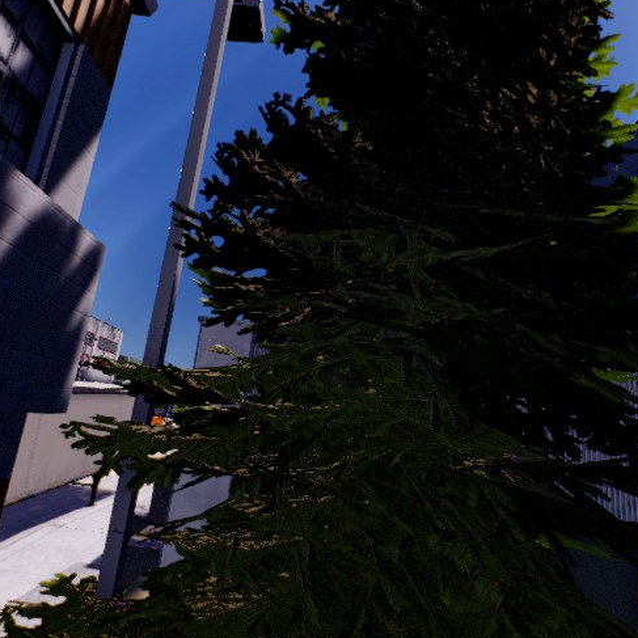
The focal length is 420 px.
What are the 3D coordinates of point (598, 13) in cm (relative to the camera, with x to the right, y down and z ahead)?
(208, -229, 332)

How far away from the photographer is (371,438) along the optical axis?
284cm

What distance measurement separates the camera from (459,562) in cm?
246

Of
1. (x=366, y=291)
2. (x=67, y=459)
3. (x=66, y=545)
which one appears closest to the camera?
(x=366, y=291)

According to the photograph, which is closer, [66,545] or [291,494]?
[291,494]

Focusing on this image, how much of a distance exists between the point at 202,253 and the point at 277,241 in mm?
1494

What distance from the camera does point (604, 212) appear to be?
4.94 meters

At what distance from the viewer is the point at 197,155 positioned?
514 centimetres

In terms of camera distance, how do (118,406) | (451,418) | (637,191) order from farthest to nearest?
1. (118,406)
2. (637,191)
3. (451,418)

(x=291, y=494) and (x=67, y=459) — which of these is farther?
(x=67, y=459)

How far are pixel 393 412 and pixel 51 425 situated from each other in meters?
11.3

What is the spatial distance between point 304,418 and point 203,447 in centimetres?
143

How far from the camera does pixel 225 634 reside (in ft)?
8.85

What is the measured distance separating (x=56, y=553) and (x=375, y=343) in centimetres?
965

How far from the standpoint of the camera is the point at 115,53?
152 inches

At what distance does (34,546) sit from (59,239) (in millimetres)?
9727

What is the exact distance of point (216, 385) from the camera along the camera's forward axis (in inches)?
143

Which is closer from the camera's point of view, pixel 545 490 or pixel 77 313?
pixel 545 490

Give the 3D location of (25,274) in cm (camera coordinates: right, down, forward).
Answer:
(-198, -30, 269)

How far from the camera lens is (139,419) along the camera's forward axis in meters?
4.35

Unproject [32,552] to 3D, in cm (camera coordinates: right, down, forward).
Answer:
(-647, 525, 897)

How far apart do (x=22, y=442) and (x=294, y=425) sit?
10435 millimetres

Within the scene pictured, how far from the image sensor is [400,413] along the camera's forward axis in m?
2.89
